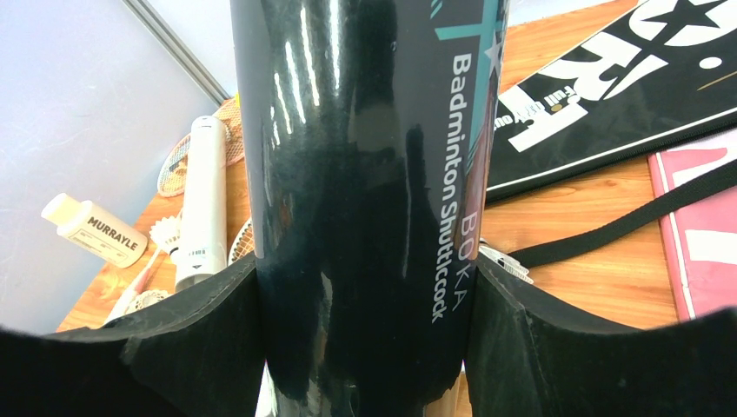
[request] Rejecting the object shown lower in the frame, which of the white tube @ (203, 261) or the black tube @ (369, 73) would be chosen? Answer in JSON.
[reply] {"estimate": "the black tube"}
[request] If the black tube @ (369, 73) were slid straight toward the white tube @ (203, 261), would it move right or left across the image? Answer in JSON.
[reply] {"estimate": "left"}
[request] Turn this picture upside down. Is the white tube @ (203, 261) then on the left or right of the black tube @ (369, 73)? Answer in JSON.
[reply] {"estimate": "right"}
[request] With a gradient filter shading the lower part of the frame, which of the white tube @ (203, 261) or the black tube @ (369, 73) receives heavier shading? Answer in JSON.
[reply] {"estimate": "the white tube"}
